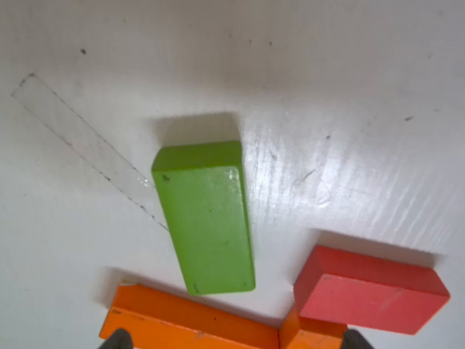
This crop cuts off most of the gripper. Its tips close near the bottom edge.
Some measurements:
**How much should the claw move across and up or down to aim at the green block seen at (199, 172)?**
left 12 millimeters, up 48 millimeters

**What about the red block seen at (357, 290), within 30 millimeters of the jaw tips? True or false?**
false

**The orange block seen at (175, 327): still ahead of the fingertips after they advance 10 millimeters in the direction they face? True or false?**
true

**Camera view: the orange block seen at (175, 327) left or right of the gripper?**
left

**How far is the green block seen at (199, 172) beyond where the jaws currently end, along the gripper axis?**
approx. 20 millimeters

